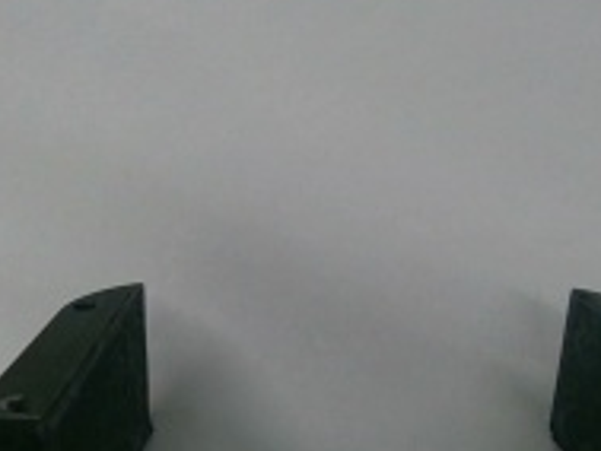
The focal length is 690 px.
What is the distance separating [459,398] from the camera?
106mm

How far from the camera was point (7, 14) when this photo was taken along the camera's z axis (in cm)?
15.7

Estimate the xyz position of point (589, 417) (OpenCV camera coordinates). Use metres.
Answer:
(0.034, 0.023, 0.081)

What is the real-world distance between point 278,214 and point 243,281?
0.051ft

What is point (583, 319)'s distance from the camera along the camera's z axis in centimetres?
8.5

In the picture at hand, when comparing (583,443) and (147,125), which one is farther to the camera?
(147,125)

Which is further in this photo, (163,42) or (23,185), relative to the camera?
(163,42)

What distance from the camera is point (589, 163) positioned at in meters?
0.14

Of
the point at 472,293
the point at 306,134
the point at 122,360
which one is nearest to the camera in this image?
the point at 122,360

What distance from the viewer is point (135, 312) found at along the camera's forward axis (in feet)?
0.28

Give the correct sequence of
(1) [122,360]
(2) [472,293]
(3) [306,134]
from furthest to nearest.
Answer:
(3) [306,134]
(2) [472,293]
(1) [122,360]

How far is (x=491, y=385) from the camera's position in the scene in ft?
0.35

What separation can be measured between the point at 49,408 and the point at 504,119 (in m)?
0.11

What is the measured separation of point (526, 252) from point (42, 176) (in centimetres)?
9.0

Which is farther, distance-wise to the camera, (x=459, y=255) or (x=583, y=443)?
(x=459, y=255)

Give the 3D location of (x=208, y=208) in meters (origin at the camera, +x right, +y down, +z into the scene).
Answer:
(-0.017, -0.003, 0.127)

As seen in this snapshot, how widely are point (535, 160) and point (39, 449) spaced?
0.352 feet

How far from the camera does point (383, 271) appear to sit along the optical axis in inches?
4.71

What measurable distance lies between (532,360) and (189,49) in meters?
0.10

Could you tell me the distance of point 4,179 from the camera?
0.426 ft

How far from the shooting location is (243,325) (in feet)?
0.37

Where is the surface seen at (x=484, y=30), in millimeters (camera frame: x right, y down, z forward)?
(41, -43, 157)

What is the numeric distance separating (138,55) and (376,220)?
6.5cm
